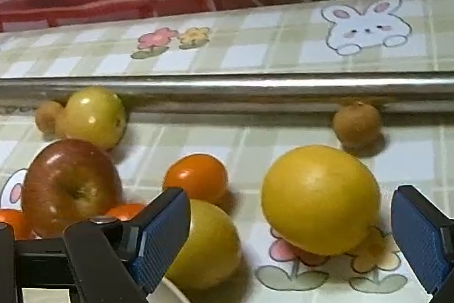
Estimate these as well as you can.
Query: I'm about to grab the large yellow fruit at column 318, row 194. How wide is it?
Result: It measures about 5.9 centimetres.
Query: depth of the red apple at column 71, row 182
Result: Close to 26.7 centimetres.
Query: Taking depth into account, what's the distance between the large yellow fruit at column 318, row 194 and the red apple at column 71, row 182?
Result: Looks like 14.3 centimetres.
